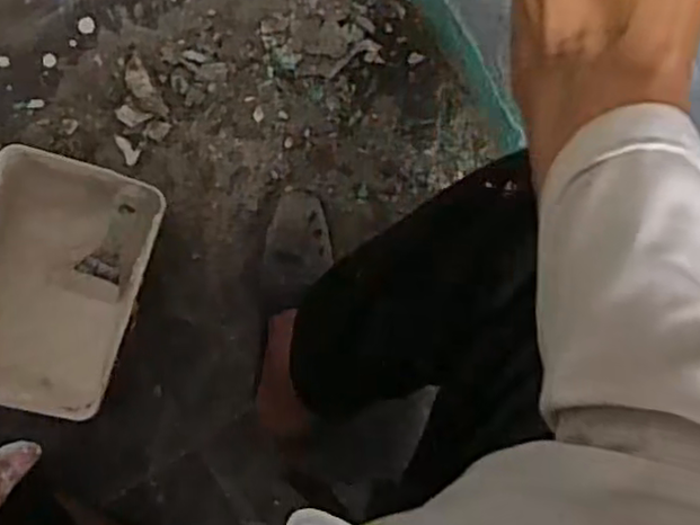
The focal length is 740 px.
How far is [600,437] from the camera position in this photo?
28.1 cm

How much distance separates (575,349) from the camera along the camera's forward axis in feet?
0.99

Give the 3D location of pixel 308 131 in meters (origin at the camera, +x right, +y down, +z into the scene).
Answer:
(-0.050, -0.155, 0.879)

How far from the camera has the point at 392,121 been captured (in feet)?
2.95

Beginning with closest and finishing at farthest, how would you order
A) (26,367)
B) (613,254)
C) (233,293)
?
1. (613,254)
2. (26,367)
3. (233,293)

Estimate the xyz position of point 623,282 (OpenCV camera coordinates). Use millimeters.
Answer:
(100, 7, 287)

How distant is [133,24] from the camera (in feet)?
2.74

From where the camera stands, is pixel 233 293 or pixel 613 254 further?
pixel 233 293

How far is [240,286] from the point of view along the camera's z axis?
0.84 m

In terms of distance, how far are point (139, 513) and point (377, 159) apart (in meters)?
0.49

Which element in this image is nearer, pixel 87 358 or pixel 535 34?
pixel 535 34

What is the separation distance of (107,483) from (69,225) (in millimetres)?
287

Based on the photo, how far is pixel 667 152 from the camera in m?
0.31

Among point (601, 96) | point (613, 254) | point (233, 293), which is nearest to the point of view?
point (613, 254)

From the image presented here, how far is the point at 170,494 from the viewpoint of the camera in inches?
32.12

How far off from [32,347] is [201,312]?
18.6 cm

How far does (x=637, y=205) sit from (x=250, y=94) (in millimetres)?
627

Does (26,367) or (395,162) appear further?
(395,162)

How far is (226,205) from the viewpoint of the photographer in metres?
0.85

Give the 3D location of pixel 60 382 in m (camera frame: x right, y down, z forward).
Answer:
(-0.309, 0.128, 0.765)

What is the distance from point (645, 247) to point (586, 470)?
0.09 meters

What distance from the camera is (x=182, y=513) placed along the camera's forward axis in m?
0.82

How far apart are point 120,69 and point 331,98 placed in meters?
0.25
